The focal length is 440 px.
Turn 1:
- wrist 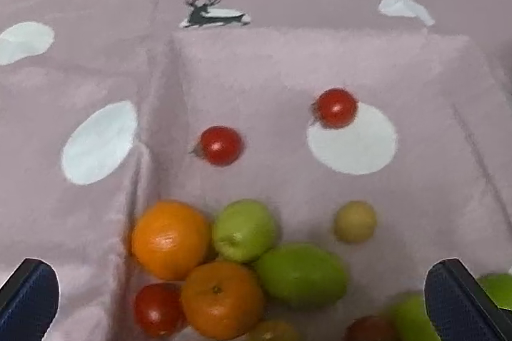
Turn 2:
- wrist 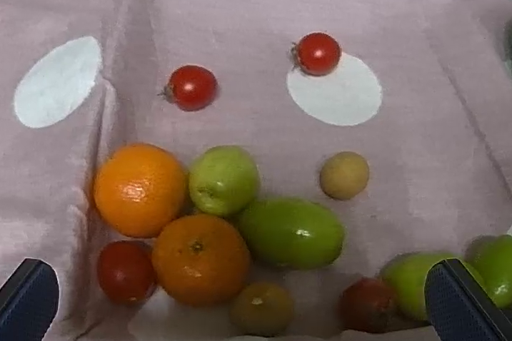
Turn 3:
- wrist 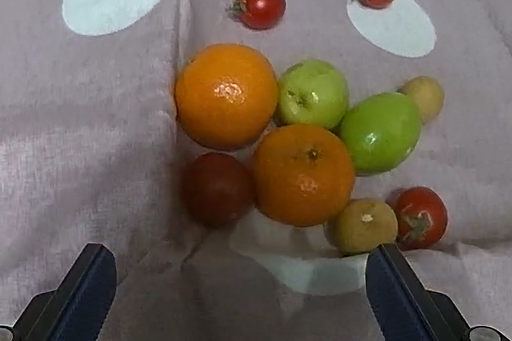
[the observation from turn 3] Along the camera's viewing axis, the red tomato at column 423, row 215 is 7 inches out.
